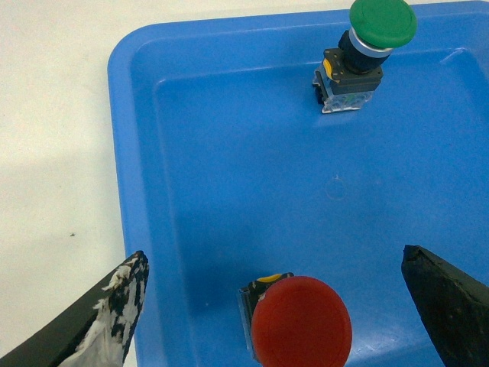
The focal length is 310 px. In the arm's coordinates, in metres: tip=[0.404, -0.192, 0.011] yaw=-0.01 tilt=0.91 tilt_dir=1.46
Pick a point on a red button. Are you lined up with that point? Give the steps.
Red button: at (299, 323)
Going straight down, the gripper lands at: (255, 281)
Error right in the picture ≈ 0.011 m
Error up in the picture ≈ -0.018 m
Picture right, in the arm's axes = (cos(yaw), sin(yaw)) = (cos(-0.01), sin(-0.01)) = (1.000, -0.010)
Picture up, in the arm's axes = (-sin(yaw), cos(yaw)) = (0.010, 1.000)
Move = error right × picture right + error up × picture up = 0.011 × (1.000, -0.010) + (-0.018) × (0.010, 1.000) = (0.011, -0.018) m
Goal = tip + move = (0.404, -0.192) + (0.011, -0.018) = (0.415, -0.210) m
Distance to move = √(0.011² + (-0.018)²) = 0.021 m
Lined up (within 0.02 m)? 0.021 ≥ 0.02, so no
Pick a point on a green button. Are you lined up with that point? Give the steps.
Green button: at (382, 21)
Going straight down, the gripper lands at: (255, 281)
Error right in the picture ≈ 0.070 m
Error up in the picture ≈ 0.134 m
Picture right, in the arm's axes = (cos(yaw), sin(yaw)) = (cos(-0.01), sin(-0.01)) = (1.000, -0.010)
Picture up, in the arm's axes = (-sin(yaw), cos(yaw)) = (0.010, 1.000)
Move = error right × picture right + error up × picture up = 0.070 × (1.000, -0.010) + 0.134 × (0.010, 1.000) = (0.071, 0.133) m
Goal = tip + move = (0.404, -0.192) + (0.071, 0.133) = (0.475, -0.059) m
Distance to move = √(0.071² + 0.133²) = 0.151 m
Lined up (within 0.02 m)? 0.151 ≥ 0.02, so no
